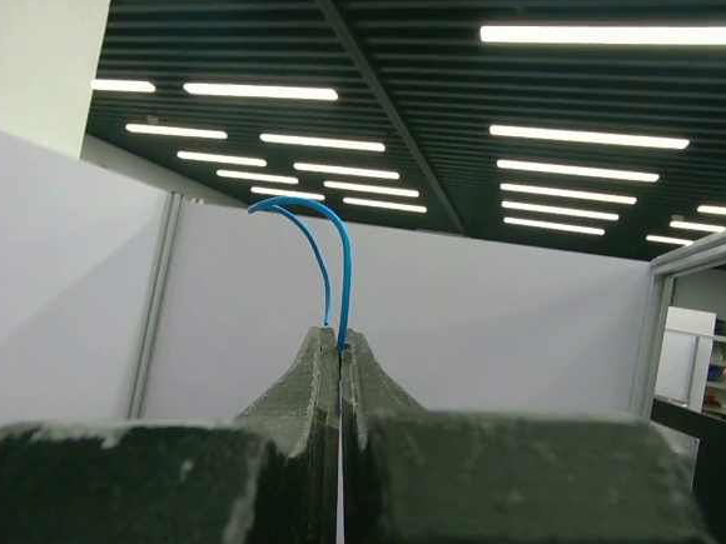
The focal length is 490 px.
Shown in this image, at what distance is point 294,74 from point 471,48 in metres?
1.034

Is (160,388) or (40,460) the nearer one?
(40,460)

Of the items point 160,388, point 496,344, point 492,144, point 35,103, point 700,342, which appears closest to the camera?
point 496,344

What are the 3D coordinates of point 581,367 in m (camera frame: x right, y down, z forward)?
(0.382, 0.166, 0.863)

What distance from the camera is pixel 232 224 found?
43.48 inches

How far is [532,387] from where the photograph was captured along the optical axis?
0.885 m

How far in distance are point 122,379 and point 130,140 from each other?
3765mm

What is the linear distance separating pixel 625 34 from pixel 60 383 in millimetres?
2329

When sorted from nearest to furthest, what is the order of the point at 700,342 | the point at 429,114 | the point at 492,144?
the point at 429,114, the point at 492,144, the point at 700,342

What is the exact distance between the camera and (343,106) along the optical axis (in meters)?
3.090

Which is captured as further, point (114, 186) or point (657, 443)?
point (114, 186)

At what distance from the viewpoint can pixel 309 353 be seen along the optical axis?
4.61 inches

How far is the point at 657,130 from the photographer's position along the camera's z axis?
9.040 ft

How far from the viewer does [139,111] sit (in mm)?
3660

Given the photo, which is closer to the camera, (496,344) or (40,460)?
(40,460)

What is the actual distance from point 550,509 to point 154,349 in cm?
122.8

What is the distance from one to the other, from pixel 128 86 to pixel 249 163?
1.257 m

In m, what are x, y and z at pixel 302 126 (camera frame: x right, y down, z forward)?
(-0.429, -1.022, 3.466)

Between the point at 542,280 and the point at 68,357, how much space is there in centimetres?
92.1

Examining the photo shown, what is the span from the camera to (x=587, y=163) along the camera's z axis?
3287 mm

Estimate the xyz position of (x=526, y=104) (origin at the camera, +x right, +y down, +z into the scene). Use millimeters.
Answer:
(890, -914, 2705)

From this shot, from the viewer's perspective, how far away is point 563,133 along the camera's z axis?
9.560 feet

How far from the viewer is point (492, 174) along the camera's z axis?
3735 millimetres
